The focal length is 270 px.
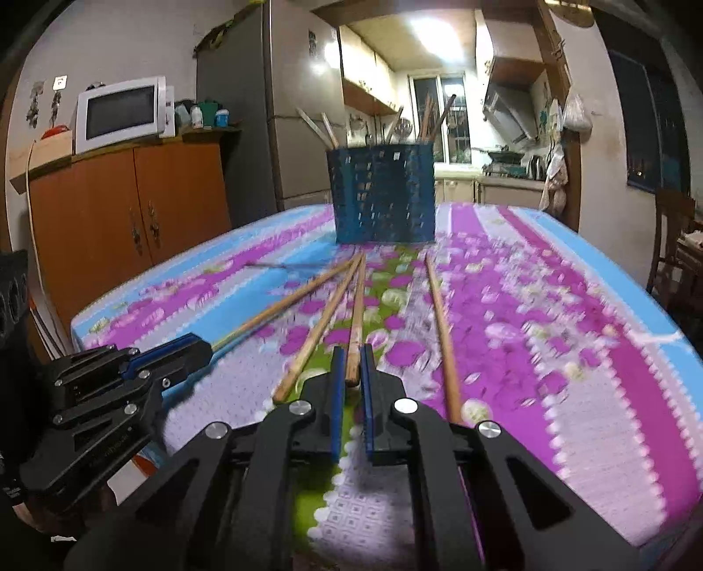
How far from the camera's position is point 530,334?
15.5 cm

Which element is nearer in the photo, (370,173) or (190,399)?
(190,399)

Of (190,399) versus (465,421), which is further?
(190,399)

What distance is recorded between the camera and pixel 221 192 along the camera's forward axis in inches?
39.17

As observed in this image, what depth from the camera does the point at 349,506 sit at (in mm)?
77

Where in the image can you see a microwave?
(121, 112)

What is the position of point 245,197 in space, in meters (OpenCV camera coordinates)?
(-0.481, -0.417, 1.094)

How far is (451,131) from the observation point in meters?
3.014

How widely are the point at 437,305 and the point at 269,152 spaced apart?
101.0cm

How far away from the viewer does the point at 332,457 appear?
6.5 cm

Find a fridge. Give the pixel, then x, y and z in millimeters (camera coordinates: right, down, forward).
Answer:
(237, 132), at (-512, -707, 973)

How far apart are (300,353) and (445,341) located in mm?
90

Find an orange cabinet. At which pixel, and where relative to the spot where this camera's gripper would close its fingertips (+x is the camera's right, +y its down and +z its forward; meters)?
(132, 220), offset (-0.736, -0.272, 0.524)

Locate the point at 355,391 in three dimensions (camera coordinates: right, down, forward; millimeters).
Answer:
(1, 50, 128)

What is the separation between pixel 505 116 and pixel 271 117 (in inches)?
88.29

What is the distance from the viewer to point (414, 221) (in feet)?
1.102

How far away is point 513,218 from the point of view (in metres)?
0.502

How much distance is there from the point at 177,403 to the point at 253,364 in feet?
0.187

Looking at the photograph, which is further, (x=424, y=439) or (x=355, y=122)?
(x=355, y=122)

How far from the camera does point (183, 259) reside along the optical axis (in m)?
0.444

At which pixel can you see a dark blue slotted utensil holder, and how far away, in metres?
(382,198), 0.333 metres
